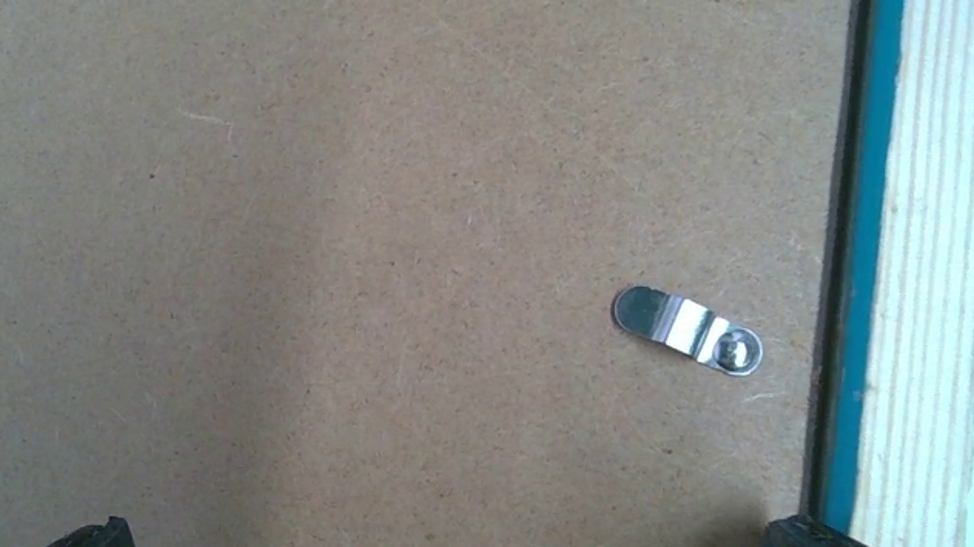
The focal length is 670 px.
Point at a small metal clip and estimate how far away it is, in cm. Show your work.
Location: (658, 316)
Opposite edges: (615, 297), (760, 359)
Size in the image = √((760 - 615)² + (359 - 297)²) = 158 px
True size ≈ 2.6 cm
Depth = focal length × true size / size in the image = 670 × 2.6 / 158 = 11.0 cm
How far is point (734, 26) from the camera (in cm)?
11.9
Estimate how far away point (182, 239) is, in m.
0.127
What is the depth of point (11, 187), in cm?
13.3
